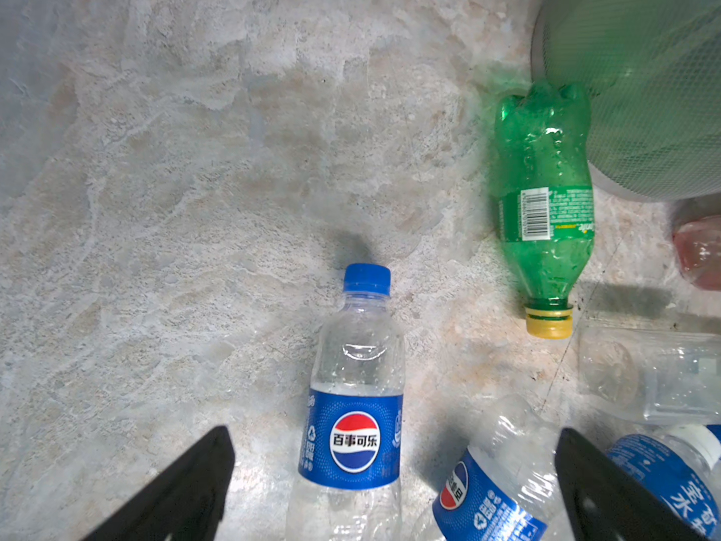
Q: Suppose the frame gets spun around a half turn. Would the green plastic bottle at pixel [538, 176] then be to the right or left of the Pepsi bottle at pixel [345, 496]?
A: left
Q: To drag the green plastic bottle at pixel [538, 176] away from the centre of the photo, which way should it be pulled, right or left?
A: right
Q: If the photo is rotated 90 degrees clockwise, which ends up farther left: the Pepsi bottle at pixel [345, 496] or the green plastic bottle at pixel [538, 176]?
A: the Pepsi bottle
